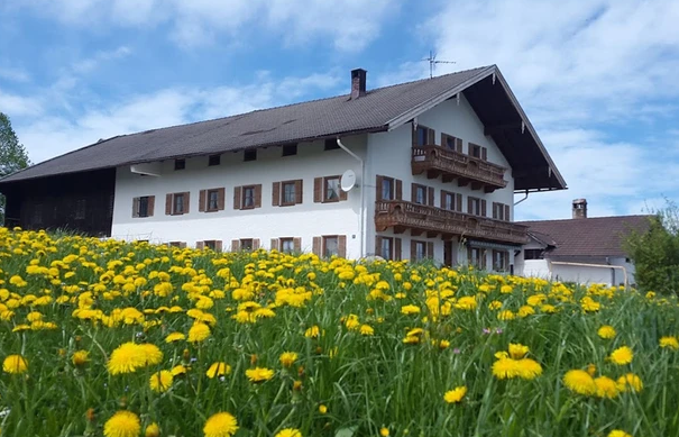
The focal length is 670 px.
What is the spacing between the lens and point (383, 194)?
25154 mm

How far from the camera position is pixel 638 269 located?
2010 centimetres

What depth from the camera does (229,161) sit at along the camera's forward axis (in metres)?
28.7

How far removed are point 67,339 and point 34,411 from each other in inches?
35.9

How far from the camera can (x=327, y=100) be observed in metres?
32.7

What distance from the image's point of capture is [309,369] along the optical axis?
8.59 feet

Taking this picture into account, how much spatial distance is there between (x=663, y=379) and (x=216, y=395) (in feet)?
5.52

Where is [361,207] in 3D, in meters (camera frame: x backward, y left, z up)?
(-24.47, -0.83, 0.41)

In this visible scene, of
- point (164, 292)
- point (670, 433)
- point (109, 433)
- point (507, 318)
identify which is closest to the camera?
point (109, 433)

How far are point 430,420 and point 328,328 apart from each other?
930 mm

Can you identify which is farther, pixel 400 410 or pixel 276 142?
pixel 276 142

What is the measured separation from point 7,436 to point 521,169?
3348 cm

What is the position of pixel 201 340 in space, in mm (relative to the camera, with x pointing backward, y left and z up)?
(-2541, 527, -467)

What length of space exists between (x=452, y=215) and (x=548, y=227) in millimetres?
22565

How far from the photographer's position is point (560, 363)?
2871 millimetres

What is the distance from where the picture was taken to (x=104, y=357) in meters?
2.59

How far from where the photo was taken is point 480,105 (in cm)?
3048

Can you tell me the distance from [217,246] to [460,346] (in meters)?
25.7

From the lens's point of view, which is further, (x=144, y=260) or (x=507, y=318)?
(x=144, y=260)

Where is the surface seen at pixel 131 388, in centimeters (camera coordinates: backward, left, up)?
(-232, 72, -59)

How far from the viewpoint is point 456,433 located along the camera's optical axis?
2101 millimetres

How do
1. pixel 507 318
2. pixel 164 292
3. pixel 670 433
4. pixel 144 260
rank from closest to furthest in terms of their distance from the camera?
1. pixel 670 433
2. pixel 507 318
3. pixel 164 292
4. pixel 144 260

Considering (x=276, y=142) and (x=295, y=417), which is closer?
(x=295, y=417)
